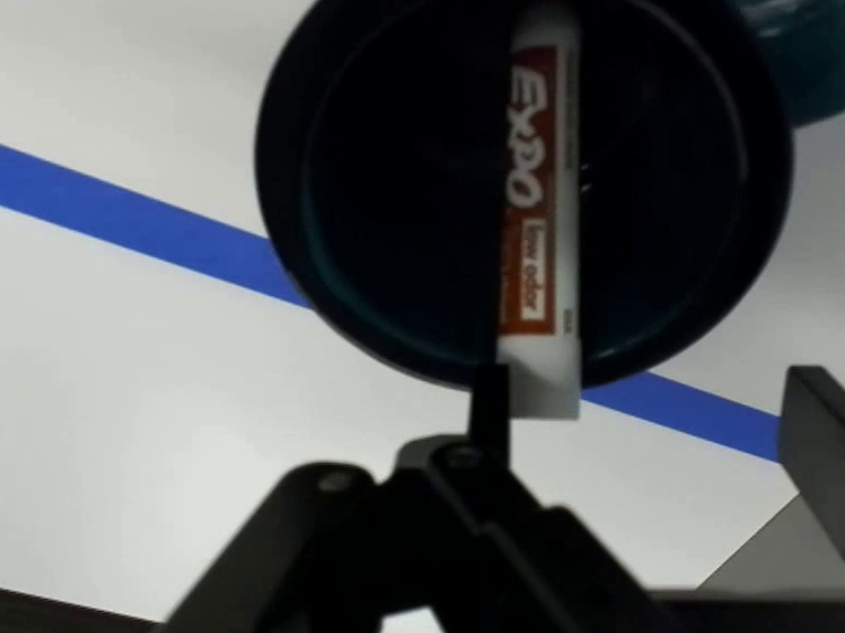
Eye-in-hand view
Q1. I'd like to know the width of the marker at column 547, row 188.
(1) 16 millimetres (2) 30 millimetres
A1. (1)

